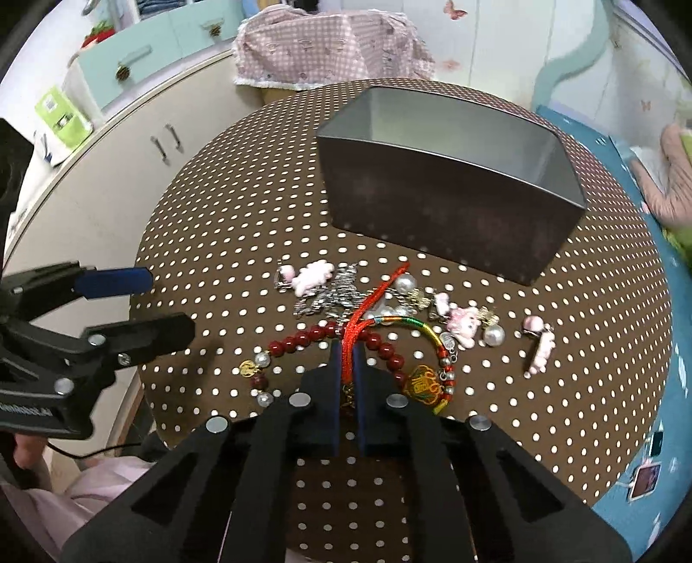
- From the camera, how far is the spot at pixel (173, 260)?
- 177 mm
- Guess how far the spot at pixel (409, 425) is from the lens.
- 65 mm
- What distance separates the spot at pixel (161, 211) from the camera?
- 216 mm
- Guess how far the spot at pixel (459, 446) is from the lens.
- 62 mm
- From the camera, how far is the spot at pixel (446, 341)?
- 127 mm
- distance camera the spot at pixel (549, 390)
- 105 mm
